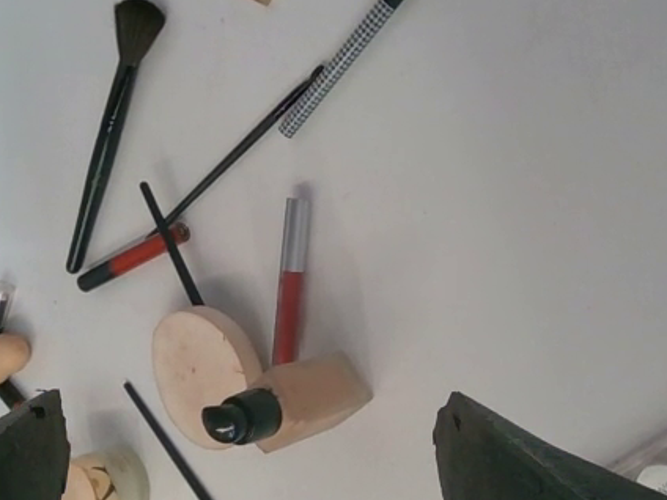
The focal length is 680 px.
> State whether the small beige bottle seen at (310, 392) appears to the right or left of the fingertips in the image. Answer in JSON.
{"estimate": "right"}
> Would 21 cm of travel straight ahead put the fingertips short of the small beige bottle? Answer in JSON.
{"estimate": false}
